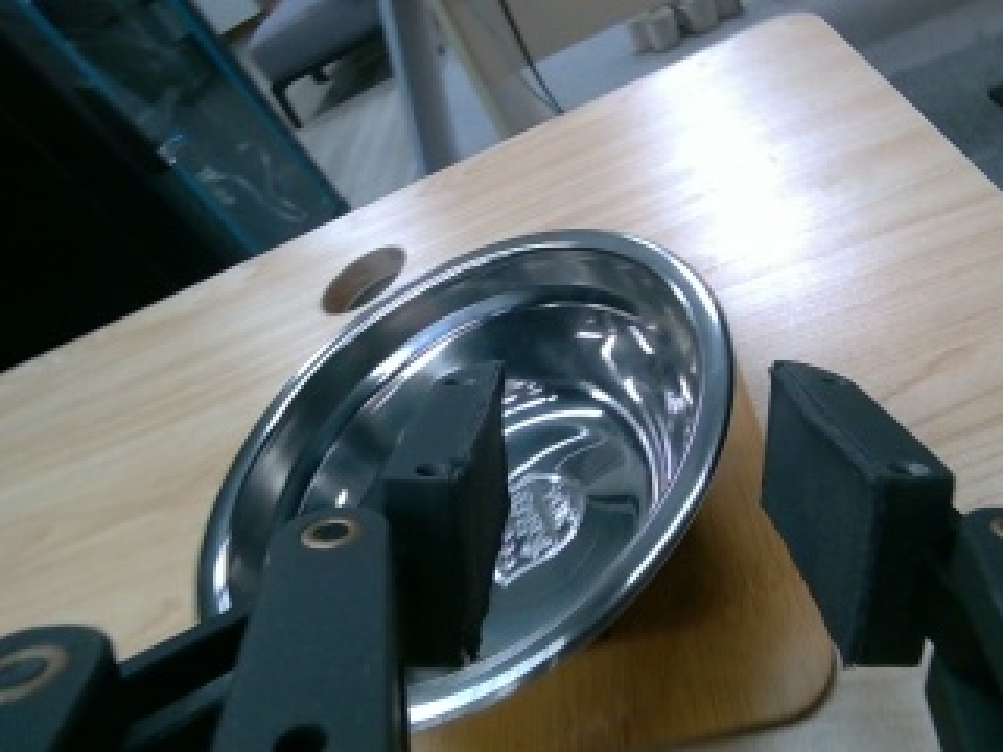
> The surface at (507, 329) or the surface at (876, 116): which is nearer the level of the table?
surface at (876, 116)
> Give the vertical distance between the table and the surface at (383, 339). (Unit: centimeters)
4.0
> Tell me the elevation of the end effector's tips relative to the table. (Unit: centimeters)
6.7
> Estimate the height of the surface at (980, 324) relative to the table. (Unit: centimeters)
0.0
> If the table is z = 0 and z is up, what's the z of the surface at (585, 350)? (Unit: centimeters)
2.2
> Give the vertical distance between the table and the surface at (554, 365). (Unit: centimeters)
2.0
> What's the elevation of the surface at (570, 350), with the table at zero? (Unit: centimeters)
2.2
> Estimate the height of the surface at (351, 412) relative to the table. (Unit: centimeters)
2.9
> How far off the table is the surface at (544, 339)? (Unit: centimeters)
2.5
